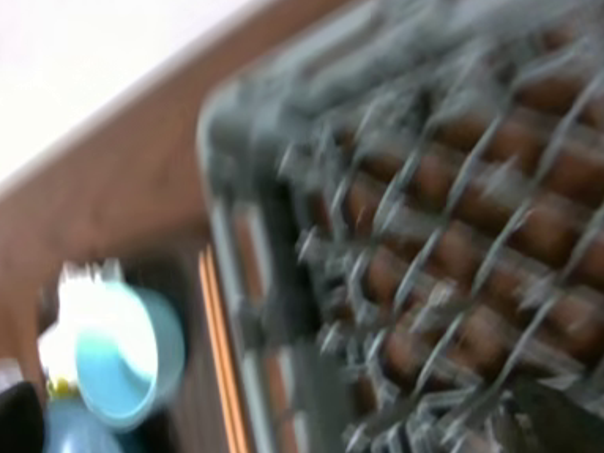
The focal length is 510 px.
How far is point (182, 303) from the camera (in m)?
0.47
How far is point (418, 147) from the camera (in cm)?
33.8
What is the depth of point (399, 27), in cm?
28.6
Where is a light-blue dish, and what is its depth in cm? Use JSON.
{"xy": [131, 348], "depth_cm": 50.1}
